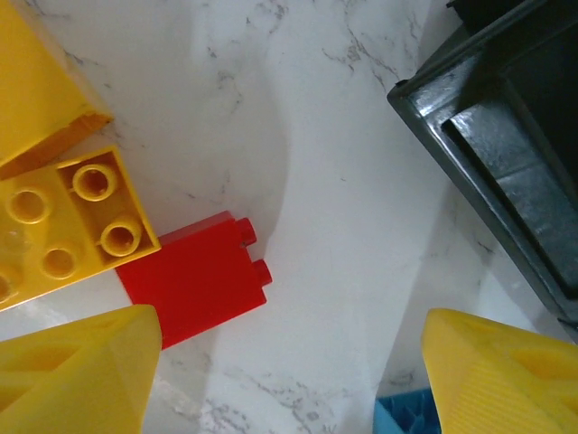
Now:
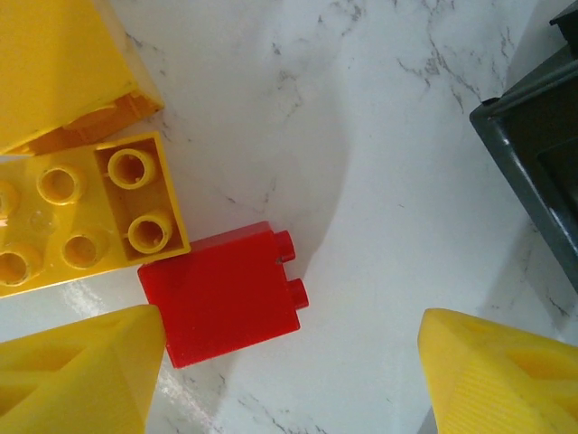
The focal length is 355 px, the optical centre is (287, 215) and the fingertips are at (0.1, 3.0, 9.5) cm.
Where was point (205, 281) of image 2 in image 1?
[178, 272]
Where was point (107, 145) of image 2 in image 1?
[69, 162]
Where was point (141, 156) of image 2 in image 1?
[103, 170]
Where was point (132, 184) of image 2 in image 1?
[98, 196]
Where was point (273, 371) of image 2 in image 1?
[250, 342]
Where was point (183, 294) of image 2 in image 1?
[160, 287]
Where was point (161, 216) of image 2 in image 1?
[129, 221]
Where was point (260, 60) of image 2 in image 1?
[198, 64]
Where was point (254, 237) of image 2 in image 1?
[217, 226]
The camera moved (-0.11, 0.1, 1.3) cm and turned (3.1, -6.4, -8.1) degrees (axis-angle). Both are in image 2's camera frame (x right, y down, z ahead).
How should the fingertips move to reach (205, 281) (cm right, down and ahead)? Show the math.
Same point in image 1: (178, 272)
Lens distortion: small
Corrected for the turn = (178, 272) rotated by (-3.1, 6.4, 8.1) degrees = (211, 277)
Shift in x = 211 - 205 = 6 px, too small to triangulate
Depth ≈ 9.7 cm
Right of the camera = (x - centre x) * depth / focal length = (205 - 287) * 9.7 / 355 = -2.2 cm
Down from the camera = (y - centre y) * depth / focal length = (281 - 215) * 9.7 / 355 = 1.8 cm
From the fingertips = (right, down, depth) - fingertips = (-2.2, 1.8, 9.7) - (0.1, 3.0, 9.5) = (-2.3, -1.2, 0.2) cm
Between the fingers? maybe
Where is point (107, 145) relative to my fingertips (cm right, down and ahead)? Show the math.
Same point in image 1: (69, 162)
Lens distortion: small
Corrected for the turn = (69, 162) rotated by (-3.1, 6.4, 8.1) degrees = (129, 158)
Shift in x = 129 - 107 = 22 px
Pixels from centre = 129 - 287 = -158 px
Depth = (focal length * move right - pixels from centre * move ahead) / shift = (355 * (-0.11) - (-158) * 1.3) / 22 = (-39.05 - (-205.4)) / 22 = 166.35 / 22 = 7.6 cm
Right of the camera = (x - centre x) * depth / focal length = (107 - 287) * 7.6 / 355 = -3.9 cm
Down from the camera = (y - centre y) * depth / focal length = (145 - 215) * 7.6 / 355 = -1.5 cm
From the fingertips = (right, down, depth) - fingertips = (-3.9, -1.5, 7.6) - (0.1, 3.0, 9.5) = (-4.0, -4.5, -1.9) cm
Between the fingers? no
